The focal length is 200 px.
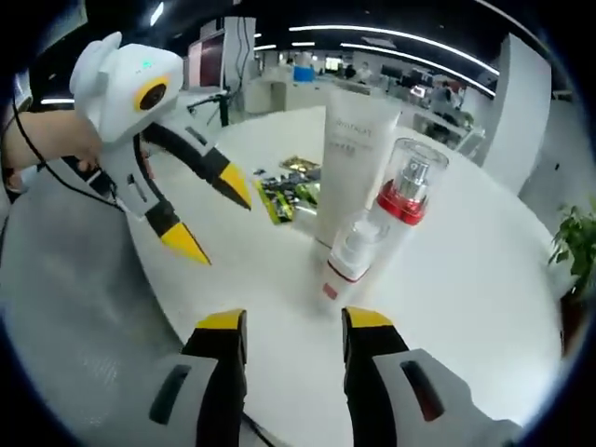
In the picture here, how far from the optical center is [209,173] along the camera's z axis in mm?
158

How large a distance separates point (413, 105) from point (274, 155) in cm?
322.4

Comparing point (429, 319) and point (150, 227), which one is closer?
point (429, 319)

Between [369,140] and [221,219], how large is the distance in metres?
0.235

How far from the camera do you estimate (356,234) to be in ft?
0.387

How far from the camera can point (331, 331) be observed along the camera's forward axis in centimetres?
17.8

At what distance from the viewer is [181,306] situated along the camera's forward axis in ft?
0.605

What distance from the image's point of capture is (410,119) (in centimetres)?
171.8

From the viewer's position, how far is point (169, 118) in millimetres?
129

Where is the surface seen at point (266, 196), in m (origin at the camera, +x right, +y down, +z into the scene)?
(-0.046, -0.048, 0.328)

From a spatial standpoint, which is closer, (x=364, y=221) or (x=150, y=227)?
(x=364, y=221)

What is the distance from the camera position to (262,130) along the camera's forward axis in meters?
0.582

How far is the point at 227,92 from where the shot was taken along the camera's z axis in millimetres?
556

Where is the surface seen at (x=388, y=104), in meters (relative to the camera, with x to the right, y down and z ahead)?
(0.066, -0.084, 0.108)

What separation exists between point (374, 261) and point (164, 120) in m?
0.220

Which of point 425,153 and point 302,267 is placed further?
point 302,267

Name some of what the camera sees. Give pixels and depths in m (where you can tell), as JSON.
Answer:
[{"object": "white tube", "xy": [352, 154], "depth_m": 0.144}, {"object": "red ring", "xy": [402, 205]}]

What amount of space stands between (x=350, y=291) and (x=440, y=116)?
3.477 meters
